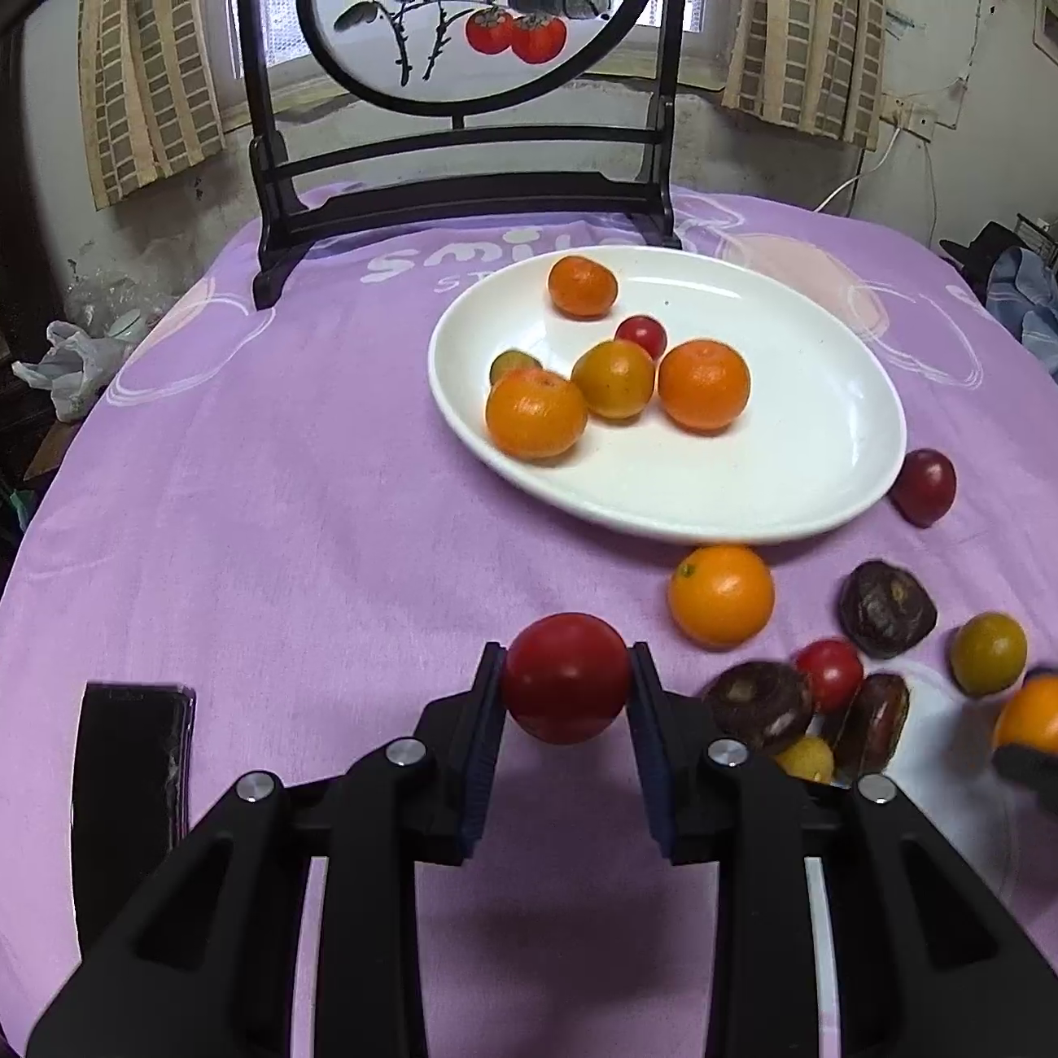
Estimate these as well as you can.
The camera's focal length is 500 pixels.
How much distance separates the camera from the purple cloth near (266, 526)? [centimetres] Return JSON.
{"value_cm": 20.2}
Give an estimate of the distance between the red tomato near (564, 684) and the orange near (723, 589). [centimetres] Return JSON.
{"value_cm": 8.1}
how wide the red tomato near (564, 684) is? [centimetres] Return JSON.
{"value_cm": 2.8}
